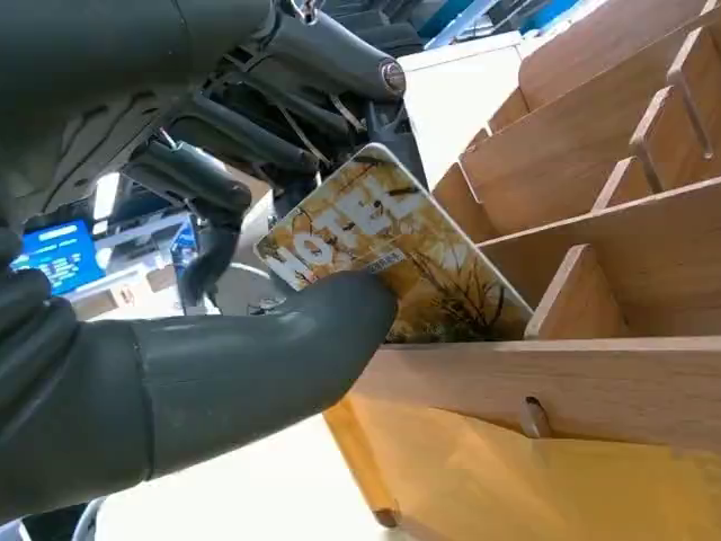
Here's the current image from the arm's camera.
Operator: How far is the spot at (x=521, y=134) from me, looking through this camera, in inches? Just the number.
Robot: 7.5
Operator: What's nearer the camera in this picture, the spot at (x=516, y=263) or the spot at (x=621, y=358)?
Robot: spot at (x=621, y=358)
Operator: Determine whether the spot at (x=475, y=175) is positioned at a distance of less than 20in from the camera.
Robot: yep
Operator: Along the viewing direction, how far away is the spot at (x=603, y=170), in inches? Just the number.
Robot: 6.7
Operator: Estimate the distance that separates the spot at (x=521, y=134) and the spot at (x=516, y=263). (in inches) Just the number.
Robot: 3.6
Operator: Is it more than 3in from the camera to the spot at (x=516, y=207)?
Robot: yep
